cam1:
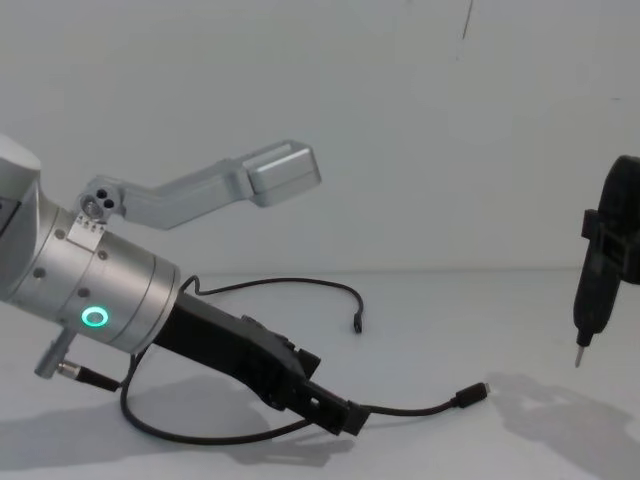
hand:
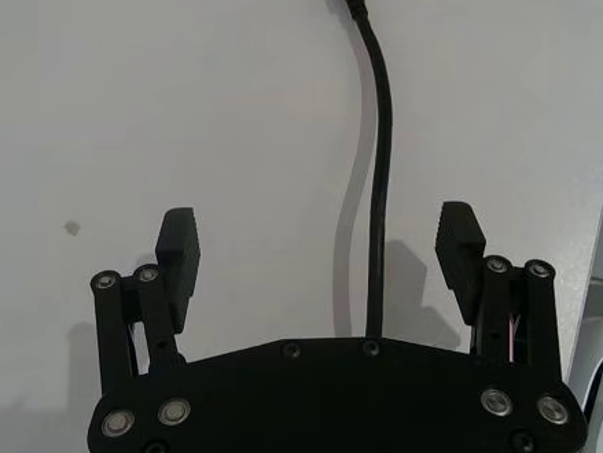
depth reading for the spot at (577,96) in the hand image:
22 centimeters
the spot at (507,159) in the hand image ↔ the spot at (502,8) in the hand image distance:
7 centimeters
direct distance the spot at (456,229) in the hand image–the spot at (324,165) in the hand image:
8 centimeters
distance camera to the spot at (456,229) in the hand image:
16 centimeters
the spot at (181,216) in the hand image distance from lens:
17 centimeters
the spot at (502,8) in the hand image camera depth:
23 centimeters
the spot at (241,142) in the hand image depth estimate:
23 centimeters
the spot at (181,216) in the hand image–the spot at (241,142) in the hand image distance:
7 centimeters
